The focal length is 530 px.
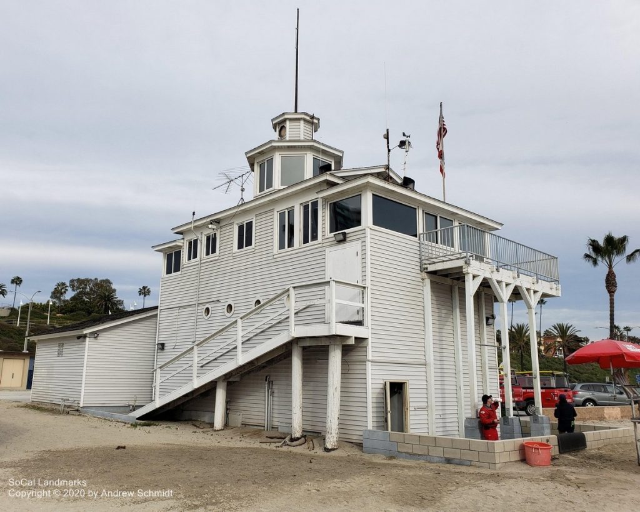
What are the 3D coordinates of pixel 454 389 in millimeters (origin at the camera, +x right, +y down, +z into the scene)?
(3998, 3951, 15812)

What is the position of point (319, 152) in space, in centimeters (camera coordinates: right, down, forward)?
(-1, -395, 2028)

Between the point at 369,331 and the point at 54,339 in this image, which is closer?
the point at 369,331

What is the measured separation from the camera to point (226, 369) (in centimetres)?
1524

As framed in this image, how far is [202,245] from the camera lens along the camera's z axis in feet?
67.6

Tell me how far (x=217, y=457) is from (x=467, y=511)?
5.95 meters

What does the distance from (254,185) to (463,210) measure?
328 inches

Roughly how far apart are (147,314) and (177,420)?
17.9ft

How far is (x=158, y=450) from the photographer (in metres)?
12.5

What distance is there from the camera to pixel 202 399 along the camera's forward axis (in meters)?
19.0

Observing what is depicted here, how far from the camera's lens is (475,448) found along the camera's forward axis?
10.6 metres

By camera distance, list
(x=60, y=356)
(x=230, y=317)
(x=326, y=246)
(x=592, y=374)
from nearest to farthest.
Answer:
(x=326, y=246), (x=230, y=317), (x=60, y=356), (x=592, y=374)

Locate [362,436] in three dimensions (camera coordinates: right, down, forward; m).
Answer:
(1.05, 4.49, 13.28)

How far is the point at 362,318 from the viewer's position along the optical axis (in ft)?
45.5

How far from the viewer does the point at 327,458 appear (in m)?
12.0

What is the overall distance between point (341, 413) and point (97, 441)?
6.39 meters

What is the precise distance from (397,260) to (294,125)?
28.7ft

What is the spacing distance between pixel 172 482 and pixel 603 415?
22.4m

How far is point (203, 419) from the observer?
61.3ft

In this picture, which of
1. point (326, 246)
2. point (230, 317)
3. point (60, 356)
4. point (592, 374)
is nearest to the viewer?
point (326, 246)

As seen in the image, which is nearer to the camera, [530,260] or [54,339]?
[530,260]

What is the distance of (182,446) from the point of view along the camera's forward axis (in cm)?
1339

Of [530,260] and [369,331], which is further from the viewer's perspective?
[530,260]
